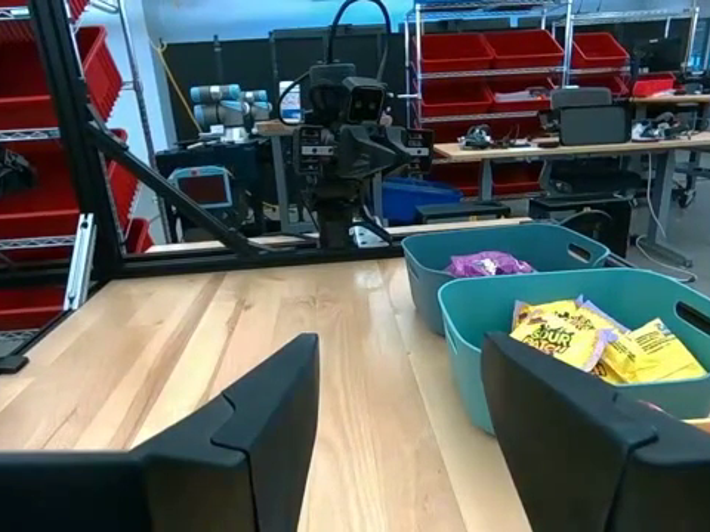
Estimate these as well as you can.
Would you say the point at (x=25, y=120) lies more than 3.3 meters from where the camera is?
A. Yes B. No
B
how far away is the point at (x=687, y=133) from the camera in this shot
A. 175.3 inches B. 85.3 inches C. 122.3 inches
C
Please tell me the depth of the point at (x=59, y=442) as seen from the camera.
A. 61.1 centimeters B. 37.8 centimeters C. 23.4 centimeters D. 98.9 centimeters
B
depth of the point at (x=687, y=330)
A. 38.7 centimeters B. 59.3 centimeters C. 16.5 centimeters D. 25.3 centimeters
A
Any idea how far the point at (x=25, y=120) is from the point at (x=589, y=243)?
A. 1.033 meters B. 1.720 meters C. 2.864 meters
B
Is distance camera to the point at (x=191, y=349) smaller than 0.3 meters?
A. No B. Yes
A
